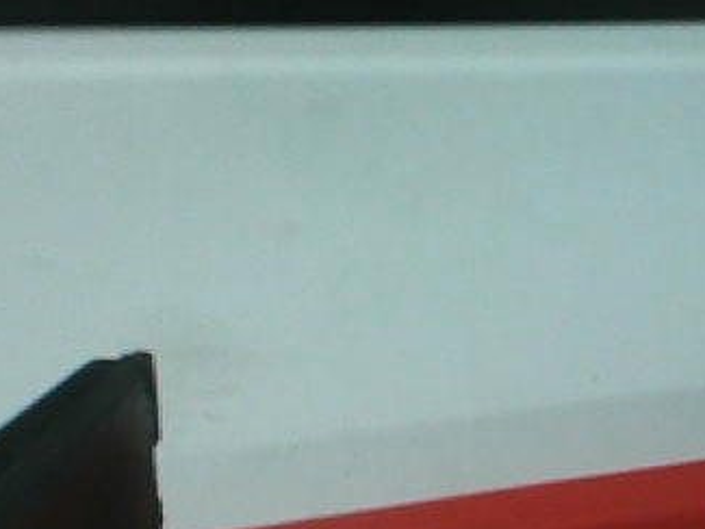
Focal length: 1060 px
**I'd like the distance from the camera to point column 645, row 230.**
Maybe 38.4 cm.

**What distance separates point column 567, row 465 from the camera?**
Point column 567, row 465 sits about 33.9 cm away.

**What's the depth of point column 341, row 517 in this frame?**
That's 29.4 cm.

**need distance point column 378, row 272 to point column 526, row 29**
That's roughly 12.7 cm.

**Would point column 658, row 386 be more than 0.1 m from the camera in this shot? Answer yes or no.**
yes

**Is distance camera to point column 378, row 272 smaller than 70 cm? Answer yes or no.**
yes

